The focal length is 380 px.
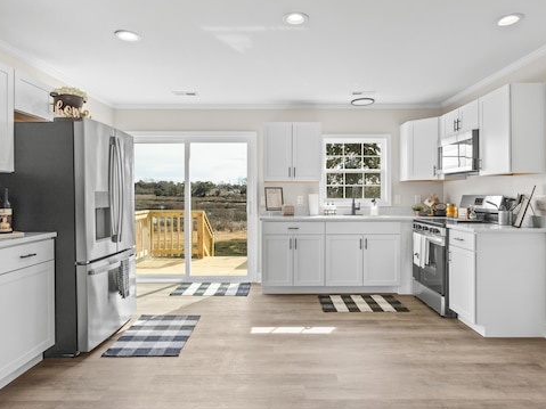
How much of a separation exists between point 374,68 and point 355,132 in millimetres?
1578

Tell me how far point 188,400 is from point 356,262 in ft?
9.53

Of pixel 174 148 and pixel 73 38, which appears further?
pixel 174 148

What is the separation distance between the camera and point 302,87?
14.6 feet

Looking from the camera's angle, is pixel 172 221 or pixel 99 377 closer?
pixel 99 377

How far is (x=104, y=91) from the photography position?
15.4 feet

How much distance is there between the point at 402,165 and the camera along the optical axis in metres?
5.19

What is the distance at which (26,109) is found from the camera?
316 centimetres

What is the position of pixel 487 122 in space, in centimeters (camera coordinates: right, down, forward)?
(211, -81, 367)

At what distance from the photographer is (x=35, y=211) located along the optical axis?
2.95m

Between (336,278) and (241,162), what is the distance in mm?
2079

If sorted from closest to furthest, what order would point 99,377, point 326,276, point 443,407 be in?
1. point 443,407
2. point 99,377
3. point 326,276

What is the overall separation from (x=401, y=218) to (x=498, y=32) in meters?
2.36

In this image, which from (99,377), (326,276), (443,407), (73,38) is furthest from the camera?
(326,276)

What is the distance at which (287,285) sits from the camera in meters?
4.78

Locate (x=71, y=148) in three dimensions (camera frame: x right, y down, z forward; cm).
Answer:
(-153, -43, 293)

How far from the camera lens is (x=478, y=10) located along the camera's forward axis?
102 inches

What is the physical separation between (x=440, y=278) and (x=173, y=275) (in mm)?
3535

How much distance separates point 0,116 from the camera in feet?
9.25

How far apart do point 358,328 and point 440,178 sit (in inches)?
92.3

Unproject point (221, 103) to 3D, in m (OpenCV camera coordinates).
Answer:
(-0.70, -1.39, 5.22)

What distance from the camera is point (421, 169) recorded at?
490 cm

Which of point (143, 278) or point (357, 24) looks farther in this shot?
point (143, 278)
